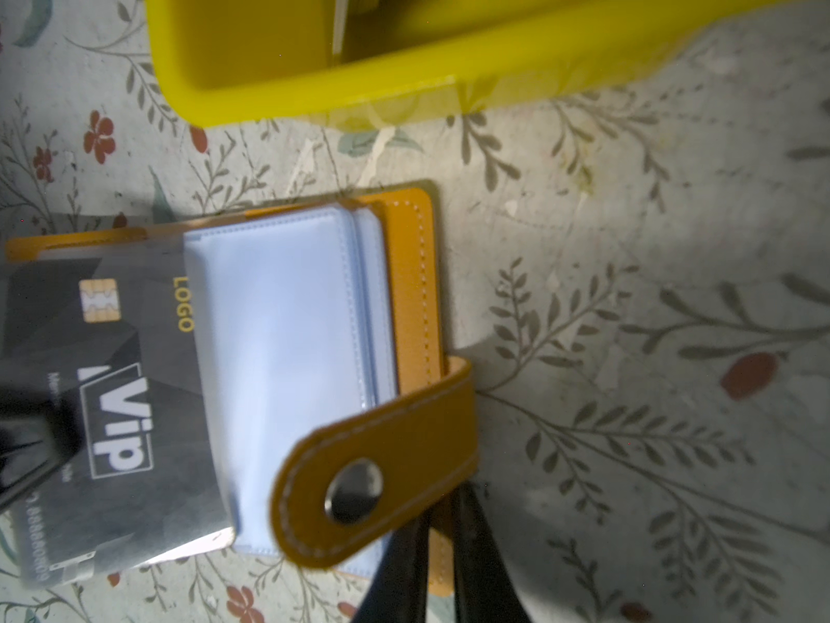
(1) Should a stitched panorama frame go on the left or right edge to reveal more space on the side of the gripper opposite the bluish pages at pixel x=280, y=351?
Solution: right
(2) If the arm picks up objects in order from the right of the image to the left, which does it grab first, the VIP card at pixel x=113, y=410 or the bluish pages at pixel x=280, y=351?
Solution: the bluish pages
(3) Which border of the frame, right or left, lies furthest from the VIP card at pixel x=113, y=410?
Solution: right
